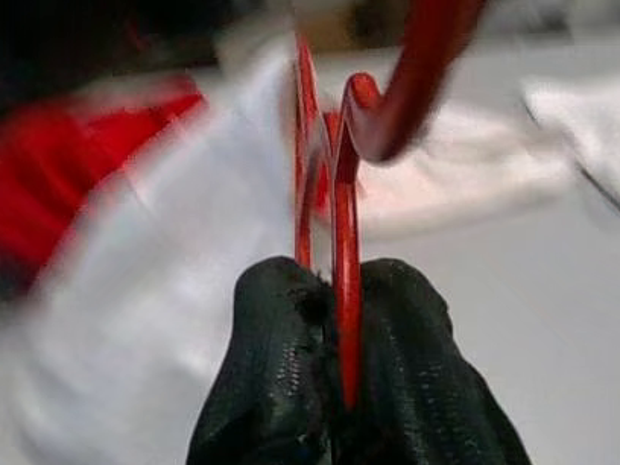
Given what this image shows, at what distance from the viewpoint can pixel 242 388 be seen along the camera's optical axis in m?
0.064

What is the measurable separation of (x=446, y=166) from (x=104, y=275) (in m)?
0.265

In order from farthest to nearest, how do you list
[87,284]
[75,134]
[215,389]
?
1. [75,134]
2. [87,284]
3. [215,389]

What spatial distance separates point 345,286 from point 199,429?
0.084 feet

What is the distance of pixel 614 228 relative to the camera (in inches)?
13.74

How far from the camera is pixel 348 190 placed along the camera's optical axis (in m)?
0.095

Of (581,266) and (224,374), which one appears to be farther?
(581,266)

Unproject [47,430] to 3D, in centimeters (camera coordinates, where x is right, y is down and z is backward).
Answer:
(-11.9, 9.0, -27.1)

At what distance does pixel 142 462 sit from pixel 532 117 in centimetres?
38.7

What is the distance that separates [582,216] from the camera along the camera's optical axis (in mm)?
365

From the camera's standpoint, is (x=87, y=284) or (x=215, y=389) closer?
(x=215, y=389)

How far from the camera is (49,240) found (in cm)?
38.3

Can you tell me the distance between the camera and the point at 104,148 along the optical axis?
39.9cm

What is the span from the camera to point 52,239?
15.07 inches

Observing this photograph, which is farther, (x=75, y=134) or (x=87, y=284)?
(x=75, y=134)

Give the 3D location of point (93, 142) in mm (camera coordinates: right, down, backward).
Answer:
(-144, -60, -399)

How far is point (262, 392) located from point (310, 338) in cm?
1.1

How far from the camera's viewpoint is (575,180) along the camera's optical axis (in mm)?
407

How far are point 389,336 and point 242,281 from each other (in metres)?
0.022

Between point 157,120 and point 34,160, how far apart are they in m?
0.115

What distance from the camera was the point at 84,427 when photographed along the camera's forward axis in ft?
0.876

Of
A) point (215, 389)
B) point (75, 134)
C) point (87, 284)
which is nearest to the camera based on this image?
point (215, 389)

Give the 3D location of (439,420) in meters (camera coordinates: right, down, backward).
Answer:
(0.013, 0.018, -0.061)
